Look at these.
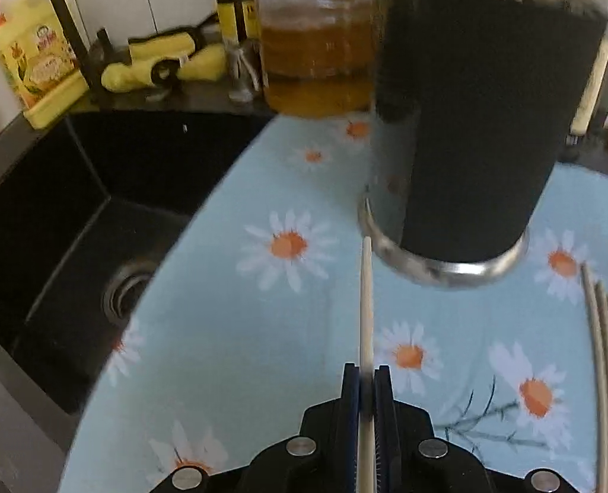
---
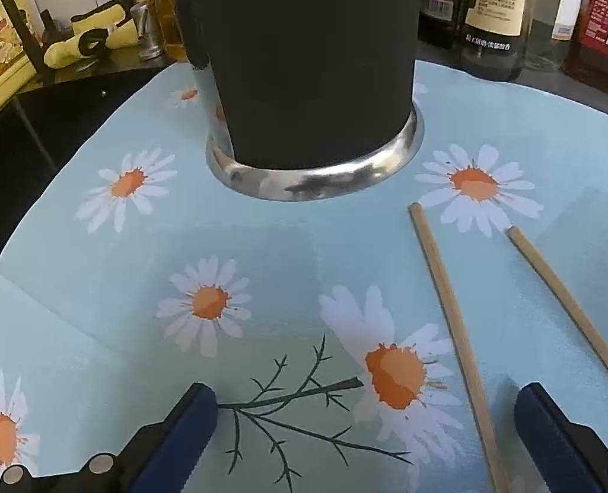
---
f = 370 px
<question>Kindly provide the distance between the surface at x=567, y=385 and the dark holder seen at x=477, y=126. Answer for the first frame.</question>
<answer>Straight line: 14.8 cm.</answer>
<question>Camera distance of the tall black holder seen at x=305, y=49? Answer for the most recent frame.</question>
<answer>Around 11.5 cm.</answer>
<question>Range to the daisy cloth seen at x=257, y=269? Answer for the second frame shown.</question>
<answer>About 14.4 cm from the camera.</answer>
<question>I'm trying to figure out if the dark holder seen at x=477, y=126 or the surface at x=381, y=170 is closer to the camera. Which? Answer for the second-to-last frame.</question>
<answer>The dark holder seen at x=477, y=126, by the look of it.</answer>
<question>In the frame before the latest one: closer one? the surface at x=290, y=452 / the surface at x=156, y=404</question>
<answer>The surface at x=290, y=452 is nearer.</answer>
